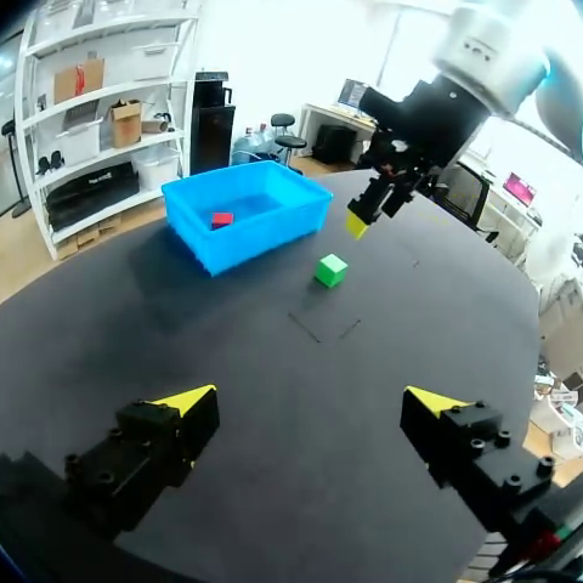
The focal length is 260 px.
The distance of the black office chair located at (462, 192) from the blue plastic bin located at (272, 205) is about 150.6cm.
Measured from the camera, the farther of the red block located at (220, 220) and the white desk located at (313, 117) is the white desk.
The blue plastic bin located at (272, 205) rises 7.4cm from the work surface.
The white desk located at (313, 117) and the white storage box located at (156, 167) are 190.0cm apart.
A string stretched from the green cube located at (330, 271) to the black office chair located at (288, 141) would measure 219.2cm.
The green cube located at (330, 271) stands 3.0cm high.
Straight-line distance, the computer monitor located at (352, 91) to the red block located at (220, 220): 302.9cm.
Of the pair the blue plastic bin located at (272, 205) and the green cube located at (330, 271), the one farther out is the blue plastic bin.
